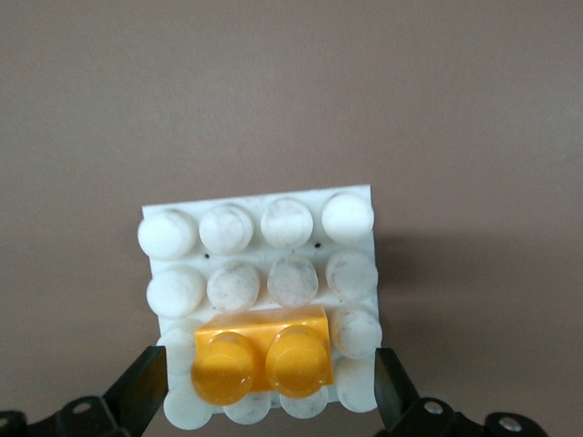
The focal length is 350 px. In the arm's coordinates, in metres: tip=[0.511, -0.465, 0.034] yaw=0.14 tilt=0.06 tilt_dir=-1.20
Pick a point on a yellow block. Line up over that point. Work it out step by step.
Yellow block: pixel (262, 352)
Going straight down, the gripper lands at: (272, 355)
Error right in the image ~ -0.005 m
Error up in the image ~ 0.003 m
Image right, in the arm's axes = (cos(yaw), sin(yaw)) = (cos(0.14), sin(0.14)) = (0.990, 0.140)
Image up, in the arm's axes = (-sin(yaw), cos(yaw)) = (-0.140, 0.990)
Move = error right * image right + error up * image up = -0.005 * (0.990, 0.140) + 0.003 * (-0.140, 0.990) = (-0.005, 0.002) m
Target = tip + move = (0.511, -0.465) + (-0.005, 0.002) = (0.506, -0.463) m
Length of the move = sqrt((-0.005)**2 + 0.002**2) = 0.005 m
Lined up already (within 0.02 m)? 0.005 < 0.02, so yes
